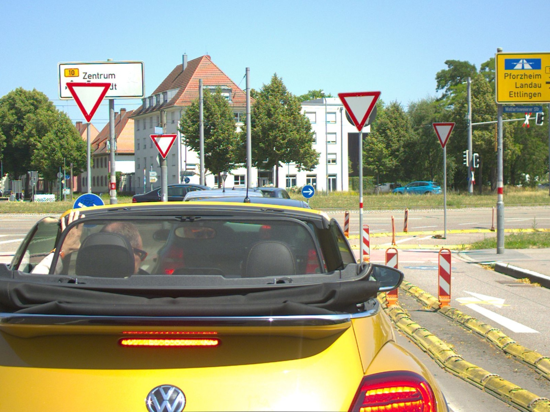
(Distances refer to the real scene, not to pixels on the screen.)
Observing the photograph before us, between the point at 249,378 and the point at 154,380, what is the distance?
0.28m

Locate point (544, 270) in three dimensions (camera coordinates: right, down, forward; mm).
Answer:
(4535, 1083, 19926)

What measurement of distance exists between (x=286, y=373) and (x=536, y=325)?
33.8 feet

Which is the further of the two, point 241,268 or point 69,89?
point 69,89

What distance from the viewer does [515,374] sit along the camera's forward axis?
9.82 metres

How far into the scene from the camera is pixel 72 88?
82.7 feet

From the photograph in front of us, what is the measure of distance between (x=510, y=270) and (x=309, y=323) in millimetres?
18286

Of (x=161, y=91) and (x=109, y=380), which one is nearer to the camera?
(x=109, y=380)

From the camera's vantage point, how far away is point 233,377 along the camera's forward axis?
3.44 m

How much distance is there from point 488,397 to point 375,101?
1324cm

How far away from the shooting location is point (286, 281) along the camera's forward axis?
183 inches

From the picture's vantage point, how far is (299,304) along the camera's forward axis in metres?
3.74

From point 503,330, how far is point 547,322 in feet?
3.80

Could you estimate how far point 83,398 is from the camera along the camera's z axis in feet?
10.9

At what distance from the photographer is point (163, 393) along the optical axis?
11.1 ft

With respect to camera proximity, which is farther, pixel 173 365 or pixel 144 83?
pixel 144 83

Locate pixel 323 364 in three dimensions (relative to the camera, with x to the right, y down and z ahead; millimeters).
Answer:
(144, 470, 3517)

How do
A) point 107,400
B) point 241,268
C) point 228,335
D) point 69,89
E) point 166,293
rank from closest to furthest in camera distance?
1. point 107,400
2. point 228,335
3. point 166,293
4. point 241,268
5. point 69,89

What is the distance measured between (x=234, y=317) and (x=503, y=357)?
24.2ft

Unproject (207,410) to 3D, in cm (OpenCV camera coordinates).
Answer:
(-19, 57, 331)

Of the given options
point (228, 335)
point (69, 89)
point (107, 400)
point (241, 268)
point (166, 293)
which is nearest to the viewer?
point (107, 400)

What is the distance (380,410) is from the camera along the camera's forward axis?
354 centimetres

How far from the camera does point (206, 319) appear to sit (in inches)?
145
